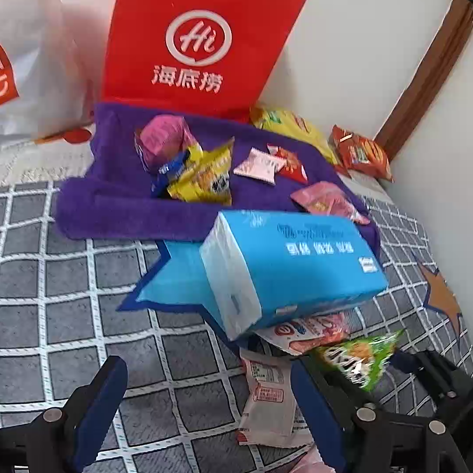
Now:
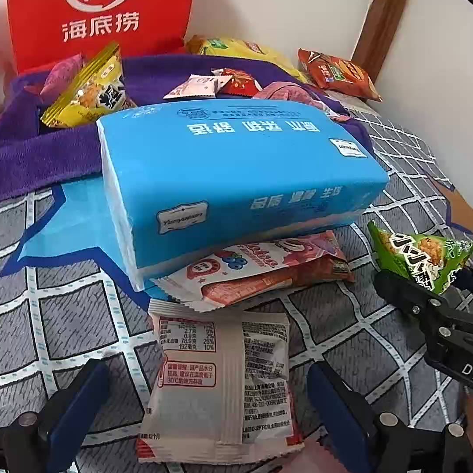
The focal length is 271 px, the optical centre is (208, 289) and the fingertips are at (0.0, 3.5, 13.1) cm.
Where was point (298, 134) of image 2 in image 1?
[342, 256]
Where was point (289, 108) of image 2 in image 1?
[337, 227]
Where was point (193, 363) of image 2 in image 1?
[273, 389]
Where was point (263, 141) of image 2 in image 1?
[324, 262]
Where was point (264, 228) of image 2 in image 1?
[314, 312]
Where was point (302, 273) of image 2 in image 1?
[329, 339]
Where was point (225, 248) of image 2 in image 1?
[293, 319]
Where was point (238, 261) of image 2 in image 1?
[302, 329]
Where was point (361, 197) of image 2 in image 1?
[368, 295]
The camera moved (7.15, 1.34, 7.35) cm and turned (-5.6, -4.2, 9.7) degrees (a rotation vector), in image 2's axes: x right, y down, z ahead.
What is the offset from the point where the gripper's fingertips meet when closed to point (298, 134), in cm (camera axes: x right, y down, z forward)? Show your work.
In image 1: (342, 256)
Lens distortion: too large to triangulate
Estimated depth ~ 12.0 cm
Right of the camera ~ 4.7 cm
Down from the camera ~ -8.2 cm
Offset = (right, down, depth) - fingertips = (4.7, -8.2, 12.0) - (0.0, 3.5, 13.1) = (4.7, -11.7, -1.1) cm
Is that point where the fingertips would close? no
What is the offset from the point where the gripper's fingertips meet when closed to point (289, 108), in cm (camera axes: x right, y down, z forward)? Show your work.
In image 1: (337, 227)
Lens distortion: too large to triangulate
Estimated depth ~ 13.6 cm
Right of the camera ~ 5.1 cm
Down from the camera ~ -11.4 cm
Offset = (right, down, depth) - fingertips = (5.1, -11.4, 13.6) - (0.0, 3.5, 13.1) = (5.1, -14.9, 0.5) cm
Is that point where the fingertips would close? no
